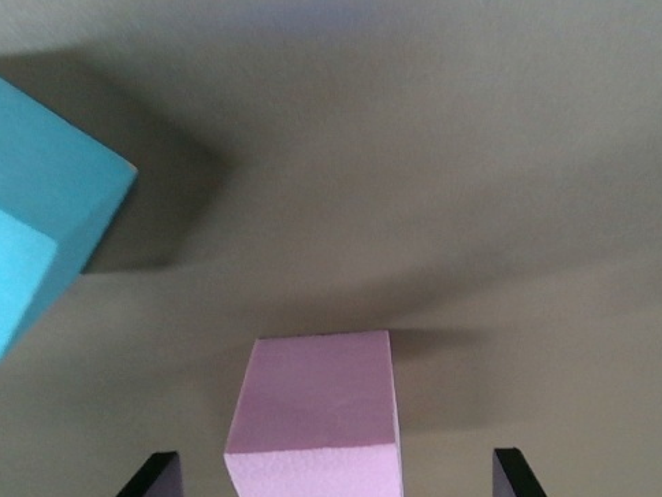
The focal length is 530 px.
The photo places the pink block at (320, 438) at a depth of 0.178 meters.
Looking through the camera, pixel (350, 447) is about 0.173 meters away.
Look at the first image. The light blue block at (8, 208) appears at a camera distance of 0.150 meters.
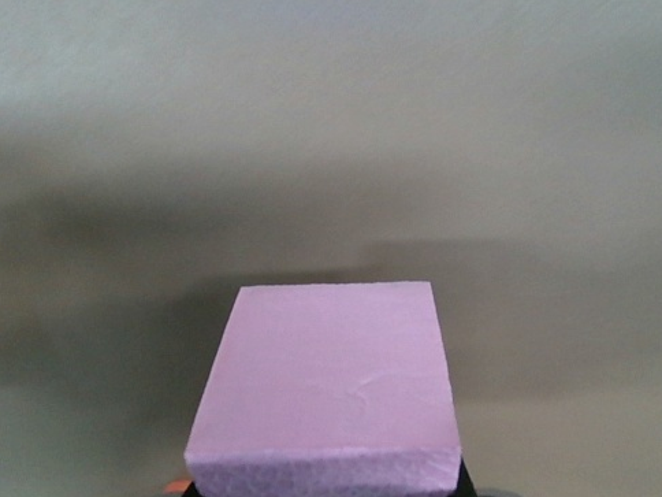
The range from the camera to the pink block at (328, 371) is 0.131 meters.
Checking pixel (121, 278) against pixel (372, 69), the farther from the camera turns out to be pixel (121, 278).
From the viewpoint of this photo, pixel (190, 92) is 0.203 meters away.
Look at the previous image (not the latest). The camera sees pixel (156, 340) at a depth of 0.238 meters.
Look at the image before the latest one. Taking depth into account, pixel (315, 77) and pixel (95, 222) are 0.089 meters apart.
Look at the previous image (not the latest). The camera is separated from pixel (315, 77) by 0.177 meters.
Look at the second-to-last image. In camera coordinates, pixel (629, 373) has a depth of 0.228 meters.
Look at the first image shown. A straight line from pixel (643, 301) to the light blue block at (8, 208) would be 0.227 meters long.
